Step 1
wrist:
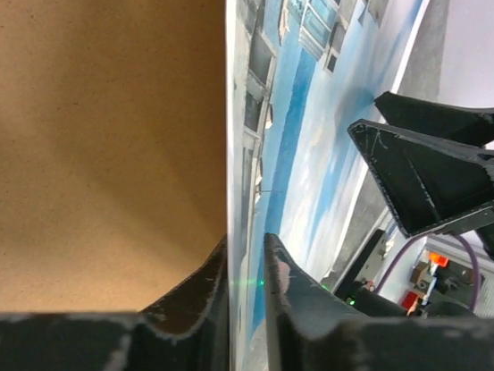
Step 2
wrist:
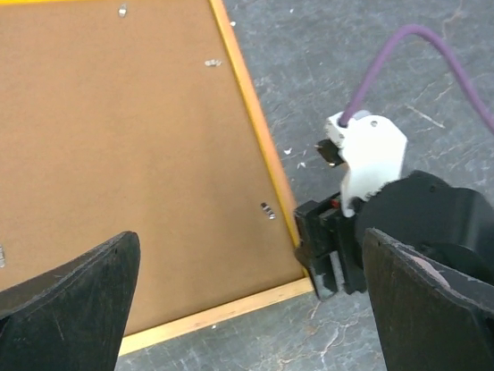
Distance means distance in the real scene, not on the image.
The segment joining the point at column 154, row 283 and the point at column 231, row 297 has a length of 8.2 cm.
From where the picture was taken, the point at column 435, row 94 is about 58.4 cm away.
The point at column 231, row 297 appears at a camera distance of 41.3 cm.
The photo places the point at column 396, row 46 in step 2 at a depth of 59.9 cm.
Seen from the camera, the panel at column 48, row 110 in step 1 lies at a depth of 11.8 cm.
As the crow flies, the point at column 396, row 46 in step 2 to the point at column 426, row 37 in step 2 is 6.4 cm.
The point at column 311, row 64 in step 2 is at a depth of 55.0 cm.
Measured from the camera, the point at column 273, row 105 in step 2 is 51.1 cm away.
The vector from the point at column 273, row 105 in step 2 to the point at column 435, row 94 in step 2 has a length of 26.5 cm.
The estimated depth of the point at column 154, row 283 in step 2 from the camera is 40.1 cm.
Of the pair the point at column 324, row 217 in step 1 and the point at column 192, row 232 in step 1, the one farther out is the point at column 324, row 217 in step 1.
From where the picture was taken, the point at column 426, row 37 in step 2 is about 62.0 cm away.
